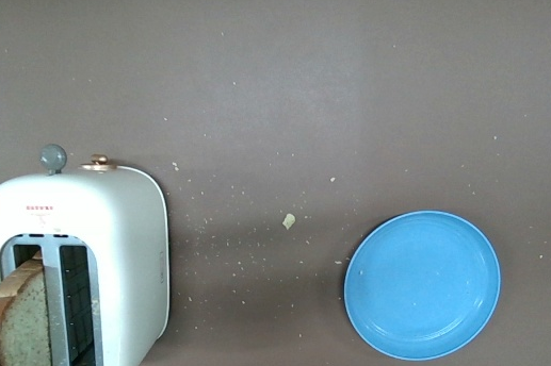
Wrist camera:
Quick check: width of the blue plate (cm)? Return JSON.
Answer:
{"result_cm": 19.7}
